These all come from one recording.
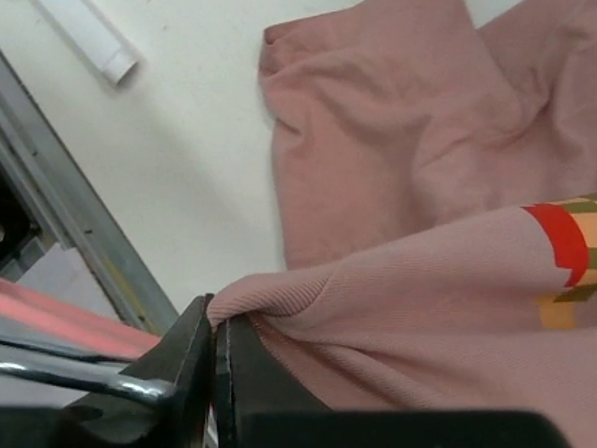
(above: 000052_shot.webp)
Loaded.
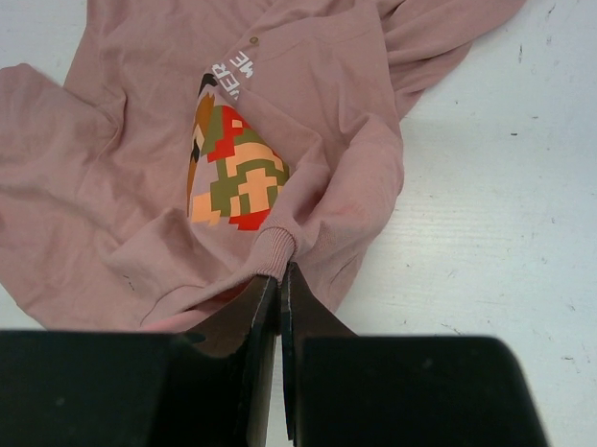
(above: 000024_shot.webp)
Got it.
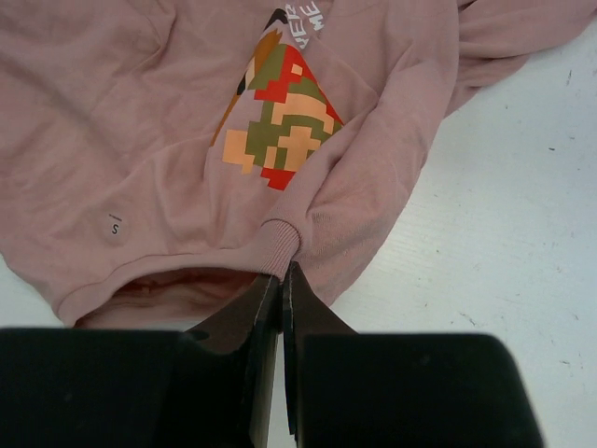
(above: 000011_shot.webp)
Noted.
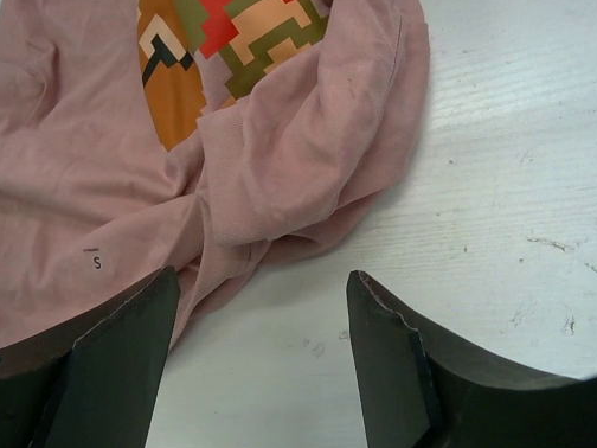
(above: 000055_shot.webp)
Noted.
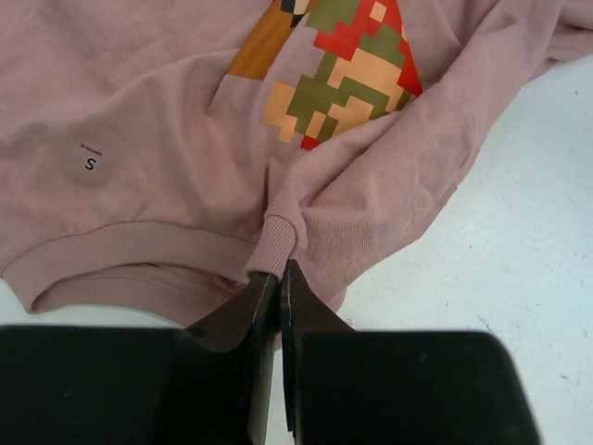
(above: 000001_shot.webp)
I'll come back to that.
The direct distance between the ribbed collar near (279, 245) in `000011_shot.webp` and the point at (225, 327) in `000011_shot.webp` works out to 70 millimetres.
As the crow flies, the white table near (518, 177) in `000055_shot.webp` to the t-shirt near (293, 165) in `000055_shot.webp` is 108 millimetres.
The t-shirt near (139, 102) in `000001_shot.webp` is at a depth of 206 millimetres.
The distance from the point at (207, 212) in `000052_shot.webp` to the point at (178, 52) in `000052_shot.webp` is 143 millimetres.
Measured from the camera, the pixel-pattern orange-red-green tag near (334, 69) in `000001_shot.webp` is 208 millimetres away.
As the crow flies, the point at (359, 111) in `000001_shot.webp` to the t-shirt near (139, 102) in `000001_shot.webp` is 128 millimetres.
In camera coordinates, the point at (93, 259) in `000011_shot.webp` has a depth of 260 millimetres.
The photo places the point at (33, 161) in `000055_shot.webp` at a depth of 303 millimetres.
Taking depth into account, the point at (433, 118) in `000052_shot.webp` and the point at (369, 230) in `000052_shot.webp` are 85 millimetres apart.
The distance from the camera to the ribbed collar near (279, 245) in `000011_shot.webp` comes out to 149 millimetres.
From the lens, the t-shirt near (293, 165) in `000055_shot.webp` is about 205 millimetres away.
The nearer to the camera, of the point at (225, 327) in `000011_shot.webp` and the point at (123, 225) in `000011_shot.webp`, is the point at (225, 327) in `000011_shot.webp`.
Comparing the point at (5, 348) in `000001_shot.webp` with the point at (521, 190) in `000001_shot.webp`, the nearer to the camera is the point at (5, 348) in `000001_shot.webp`.
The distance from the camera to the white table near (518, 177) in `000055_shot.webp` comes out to 223 millimetres.
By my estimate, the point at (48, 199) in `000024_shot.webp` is 334 millimetres from the camera.
